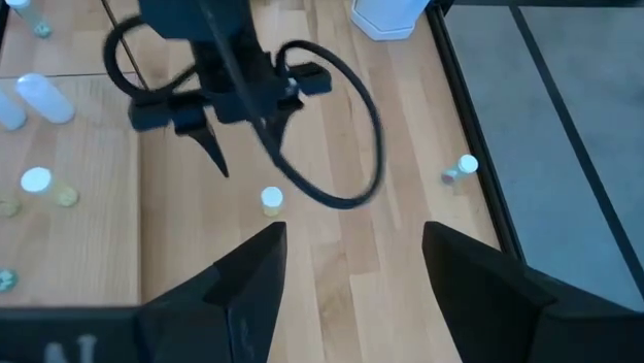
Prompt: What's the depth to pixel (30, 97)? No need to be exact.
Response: roughly 37 centimetres

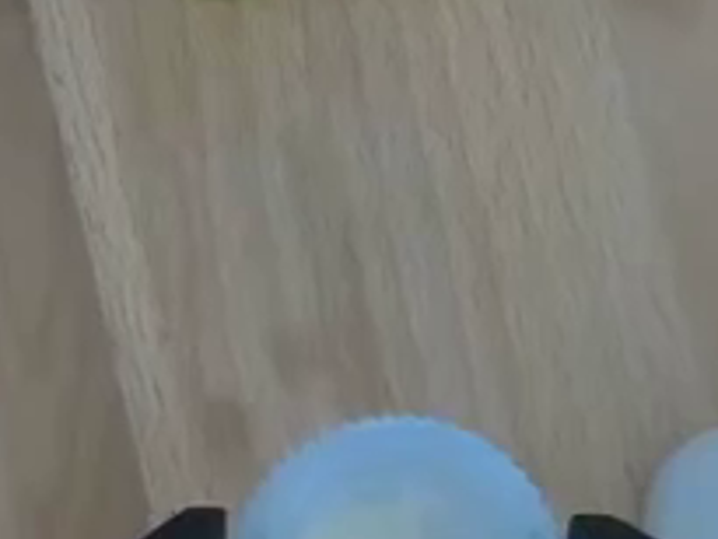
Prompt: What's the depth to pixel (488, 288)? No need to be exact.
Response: roughly 19 centimetres

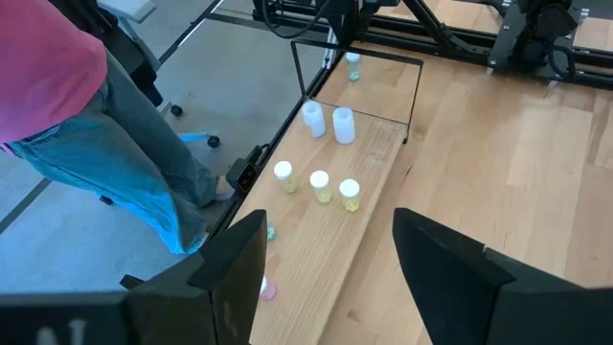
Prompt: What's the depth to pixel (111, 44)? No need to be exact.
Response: roughly 128 centimetres

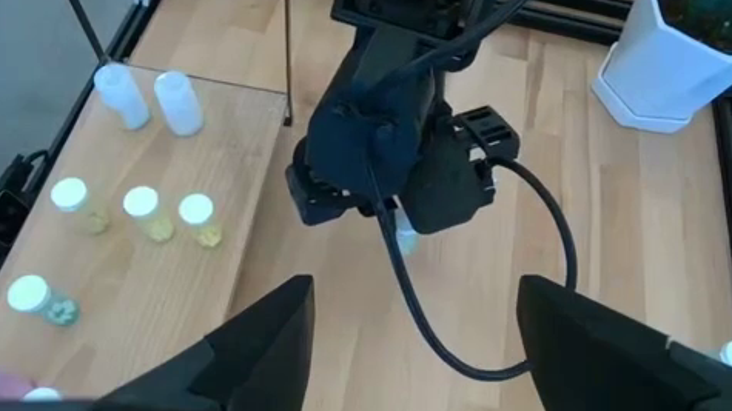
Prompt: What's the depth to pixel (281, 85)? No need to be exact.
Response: roughly 59 centimetres

